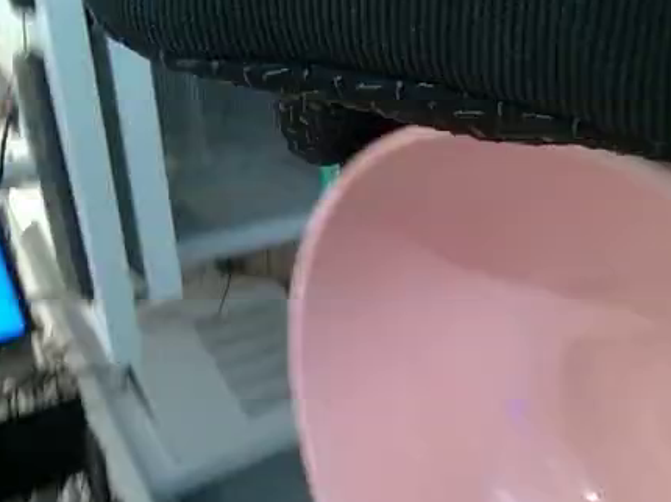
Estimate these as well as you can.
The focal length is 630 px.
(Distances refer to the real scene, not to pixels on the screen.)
Calculate the distance from the spot at pixel x=386, y=456 to the spot at pixel x=408, y=239. Answer: 7 cm.
Determine whether the spot at pixel x=392, y=226 is located at a distance greater than 20 cm from the camera. Return a boolean. Answer: False
How far is the spot at pixel x=635, y=371 away from the spot at pixel x=607, y=449? Answer: 3 cm.
Give me the direct distance from the spot at pixel x=534, y=170 to the spot at pixel x=443, y=339. Answer: 6 cm.
